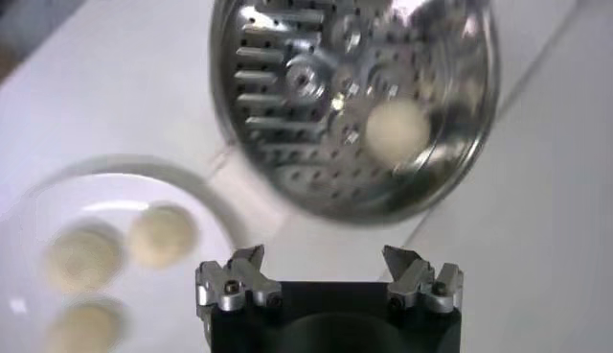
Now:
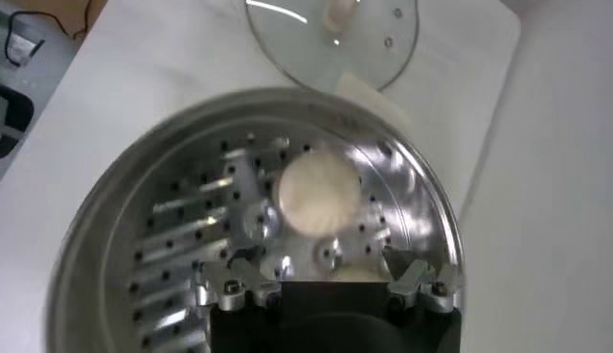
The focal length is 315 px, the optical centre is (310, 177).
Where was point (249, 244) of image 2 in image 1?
[332, 50]
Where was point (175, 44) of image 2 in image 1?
out of view
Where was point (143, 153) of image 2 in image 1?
out of view
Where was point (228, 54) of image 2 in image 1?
out of view
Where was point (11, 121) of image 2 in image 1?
out of view
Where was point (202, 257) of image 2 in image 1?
[296, 44]
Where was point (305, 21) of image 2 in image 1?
out of view
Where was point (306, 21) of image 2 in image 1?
out of view
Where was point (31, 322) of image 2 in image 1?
[118, 90]
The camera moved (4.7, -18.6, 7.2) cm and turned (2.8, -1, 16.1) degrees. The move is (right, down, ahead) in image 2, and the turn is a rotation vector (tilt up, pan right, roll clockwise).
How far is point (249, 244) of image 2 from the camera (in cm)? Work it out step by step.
Match in image 1: (332, 50)
Lens distortion: small
Corrected for the turn = (332, 50) rotated by (-2.8, 1, -16.1) degrees = (304, 65)
Parallax in y = 65 - 244 = -179 px
Pixels from centre = 65 - 177 = -112 px
Depth = (focal length * move down - pixels from centre * move ahead) / parallax = (315 * (-18.6) - (-112) * 7.2) / (-179) = (-5859 - (-806.4)) / (-179) = -5052.6 / (-179) = 28.2 cm
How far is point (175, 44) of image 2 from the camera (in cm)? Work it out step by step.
Match in image 1: out of view, so can't triangulate
Depth by eye: about 41.2 cm
